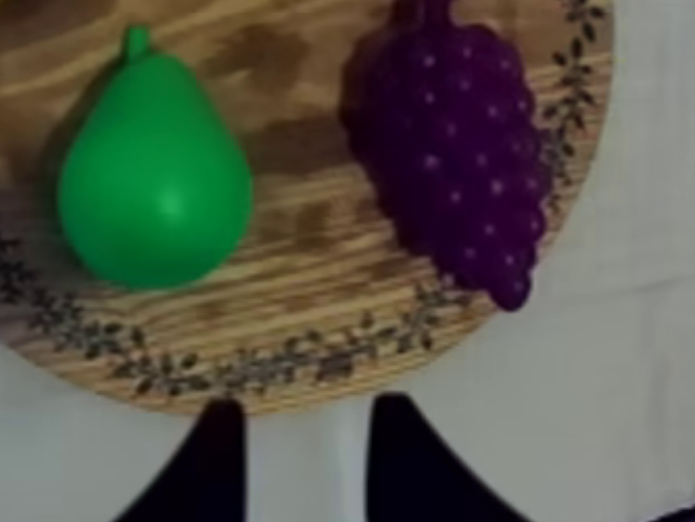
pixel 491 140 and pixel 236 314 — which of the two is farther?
pixel 236 314

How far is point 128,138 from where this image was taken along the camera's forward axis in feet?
0.877

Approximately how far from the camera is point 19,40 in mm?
290

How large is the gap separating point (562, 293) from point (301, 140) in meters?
0.153

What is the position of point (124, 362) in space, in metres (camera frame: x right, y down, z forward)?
(-0.092, 0.042, 0.325)

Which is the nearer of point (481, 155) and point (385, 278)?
point (481, 155)

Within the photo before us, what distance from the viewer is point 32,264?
306 millimetres

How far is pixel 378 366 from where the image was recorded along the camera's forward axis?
359 mm

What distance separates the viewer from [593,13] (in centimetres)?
35.3

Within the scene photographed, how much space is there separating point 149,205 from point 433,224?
0.118m

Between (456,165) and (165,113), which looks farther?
(456,165)

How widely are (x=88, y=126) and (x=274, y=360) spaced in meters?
0.130

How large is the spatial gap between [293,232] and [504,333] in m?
0.118

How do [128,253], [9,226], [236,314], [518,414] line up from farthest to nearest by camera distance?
[518,414] > [236,314] > [9,226] > [128,253]

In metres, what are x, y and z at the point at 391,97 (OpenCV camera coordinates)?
(0.017, -0.064, 0.311)

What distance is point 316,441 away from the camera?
0.368 metres

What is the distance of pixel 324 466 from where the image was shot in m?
0.372

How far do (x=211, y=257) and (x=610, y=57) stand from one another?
0.212 m

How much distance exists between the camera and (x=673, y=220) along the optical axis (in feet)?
1.329

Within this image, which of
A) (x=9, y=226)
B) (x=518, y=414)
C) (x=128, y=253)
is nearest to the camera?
(x=128, y=253)

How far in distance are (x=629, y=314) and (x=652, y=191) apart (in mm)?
66

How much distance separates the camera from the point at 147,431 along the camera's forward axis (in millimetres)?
341

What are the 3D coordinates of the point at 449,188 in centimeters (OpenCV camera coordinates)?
(4.0, -2.8, 31.1)
